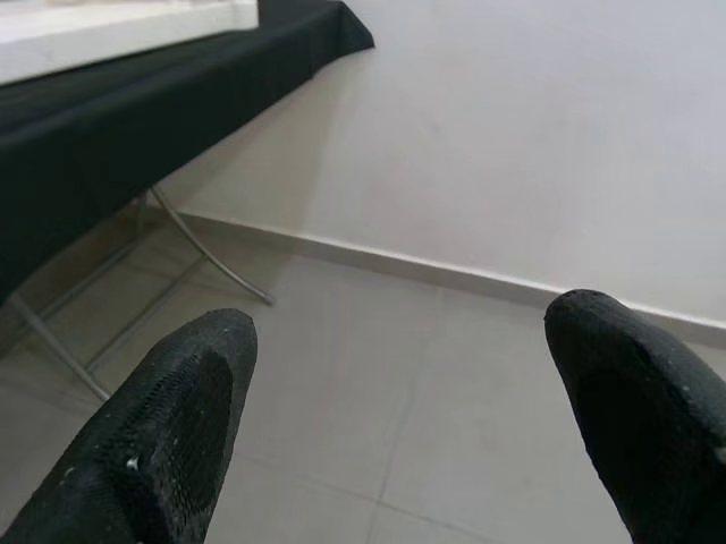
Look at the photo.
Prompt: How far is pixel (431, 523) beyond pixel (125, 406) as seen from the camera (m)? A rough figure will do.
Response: 0.76 meters

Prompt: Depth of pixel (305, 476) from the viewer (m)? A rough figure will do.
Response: 0.87 meters

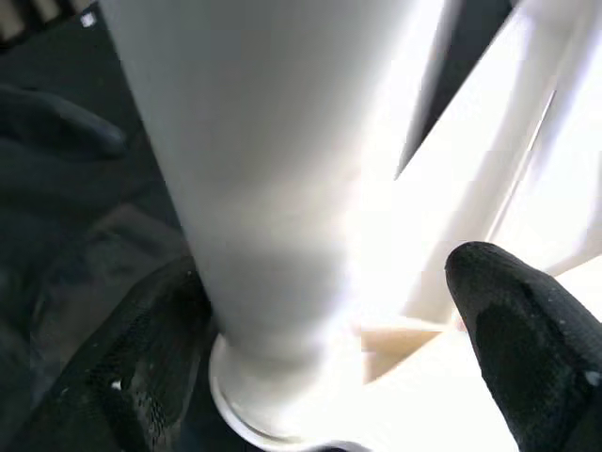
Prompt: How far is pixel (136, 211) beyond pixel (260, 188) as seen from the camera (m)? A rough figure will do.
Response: 0.18 meters

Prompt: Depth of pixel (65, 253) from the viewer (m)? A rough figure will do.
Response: 0.21 meters

